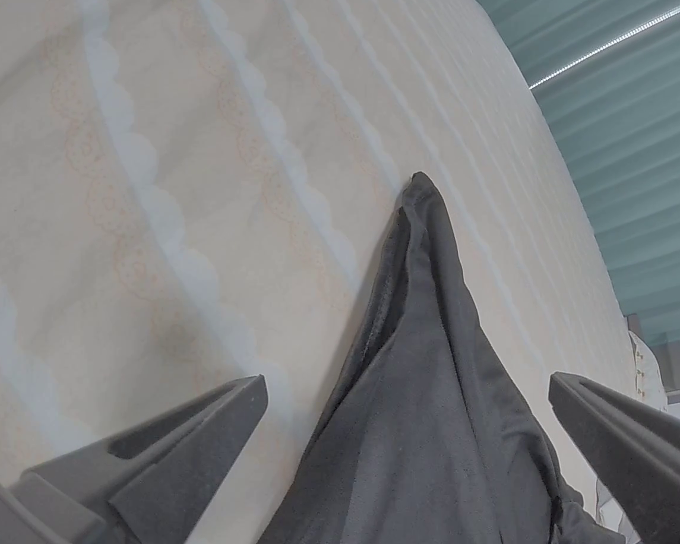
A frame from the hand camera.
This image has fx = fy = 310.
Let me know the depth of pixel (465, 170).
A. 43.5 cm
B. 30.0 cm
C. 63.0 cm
B

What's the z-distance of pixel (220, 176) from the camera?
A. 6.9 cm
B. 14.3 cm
B

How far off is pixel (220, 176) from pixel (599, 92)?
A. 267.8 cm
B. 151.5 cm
B

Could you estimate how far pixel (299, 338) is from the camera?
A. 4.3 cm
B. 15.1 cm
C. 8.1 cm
B

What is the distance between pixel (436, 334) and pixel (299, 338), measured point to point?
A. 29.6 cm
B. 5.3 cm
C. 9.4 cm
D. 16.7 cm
C

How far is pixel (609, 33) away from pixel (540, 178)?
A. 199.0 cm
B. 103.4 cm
B

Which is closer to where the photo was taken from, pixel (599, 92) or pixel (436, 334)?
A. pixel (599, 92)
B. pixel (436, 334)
B

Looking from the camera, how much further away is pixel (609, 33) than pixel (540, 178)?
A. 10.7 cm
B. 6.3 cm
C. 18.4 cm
C

